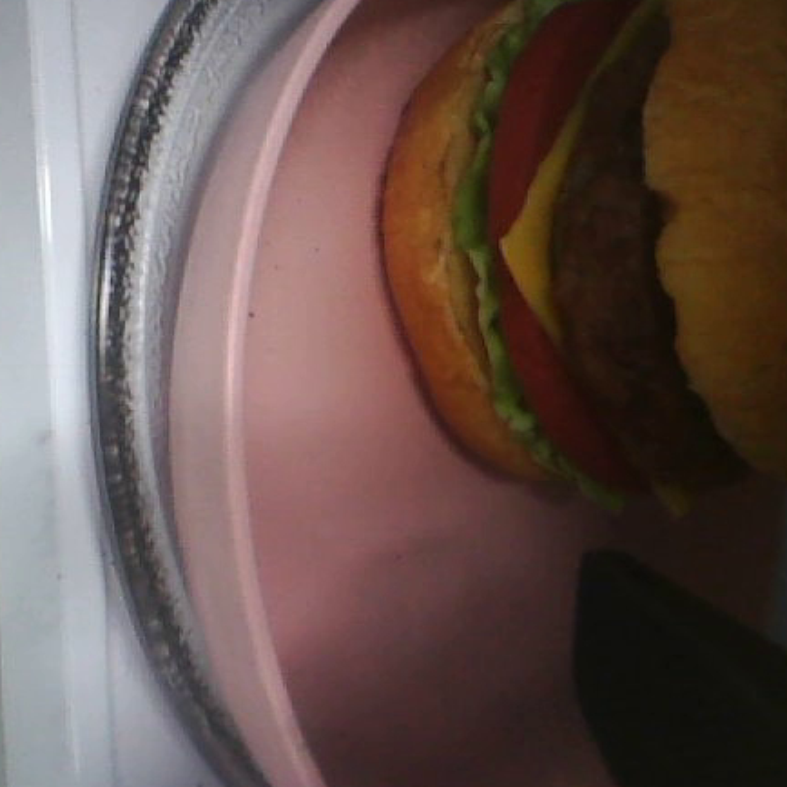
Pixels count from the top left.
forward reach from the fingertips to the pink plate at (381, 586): 2.9 in
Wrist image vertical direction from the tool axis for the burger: up
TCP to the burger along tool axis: 2.6 in
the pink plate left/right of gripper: right
